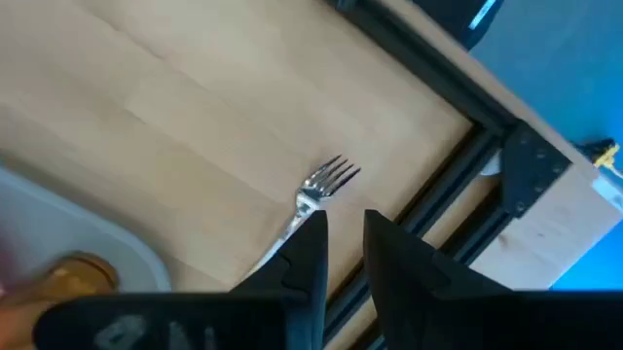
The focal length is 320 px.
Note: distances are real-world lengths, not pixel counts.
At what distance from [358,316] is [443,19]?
10.29 inches

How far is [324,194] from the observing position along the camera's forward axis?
0.855 ft

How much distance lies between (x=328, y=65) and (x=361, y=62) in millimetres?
24

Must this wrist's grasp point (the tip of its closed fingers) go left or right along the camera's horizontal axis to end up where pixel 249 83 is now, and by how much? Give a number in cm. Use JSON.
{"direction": "left", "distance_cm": 5.6}

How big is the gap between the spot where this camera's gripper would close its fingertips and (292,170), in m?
0.15

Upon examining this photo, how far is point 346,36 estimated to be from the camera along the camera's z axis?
22.4 cm

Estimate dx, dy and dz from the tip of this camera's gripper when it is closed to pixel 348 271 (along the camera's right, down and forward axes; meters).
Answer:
(0.024, 0.069, 0.177)

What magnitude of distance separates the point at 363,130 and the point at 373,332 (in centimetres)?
19.6

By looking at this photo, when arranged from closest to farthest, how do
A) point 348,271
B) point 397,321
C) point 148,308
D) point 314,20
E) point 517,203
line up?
point 148,308 < point 397,321 < point 314,20 < point 517,203 < point 348,271

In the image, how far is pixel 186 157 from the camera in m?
0.24

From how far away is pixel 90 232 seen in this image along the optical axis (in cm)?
25.7

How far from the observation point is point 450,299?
0.177 feet

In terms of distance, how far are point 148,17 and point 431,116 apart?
0.22 meters

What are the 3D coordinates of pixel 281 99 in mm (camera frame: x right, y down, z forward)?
(-22, -57, 235)

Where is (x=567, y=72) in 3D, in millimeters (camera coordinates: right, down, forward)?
(207, -83, 252)

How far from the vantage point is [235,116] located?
0.776 feet

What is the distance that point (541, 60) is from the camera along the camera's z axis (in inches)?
9.73

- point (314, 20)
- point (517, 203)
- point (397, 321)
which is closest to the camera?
point (397, 321)

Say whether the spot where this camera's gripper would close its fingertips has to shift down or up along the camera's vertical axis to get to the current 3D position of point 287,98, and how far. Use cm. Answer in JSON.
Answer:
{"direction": "up", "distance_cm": 7.6}

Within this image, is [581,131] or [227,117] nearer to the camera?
[227,117]

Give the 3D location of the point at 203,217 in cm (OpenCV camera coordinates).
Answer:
(-8.9, 3.5, 26.1)

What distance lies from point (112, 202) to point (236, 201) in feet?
0.32

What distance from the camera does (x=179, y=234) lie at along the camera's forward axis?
0.26m

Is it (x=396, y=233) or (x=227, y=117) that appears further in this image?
(x=227, y=117)

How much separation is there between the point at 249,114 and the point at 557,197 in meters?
0.26

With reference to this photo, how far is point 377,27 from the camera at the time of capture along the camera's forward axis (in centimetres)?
21.1
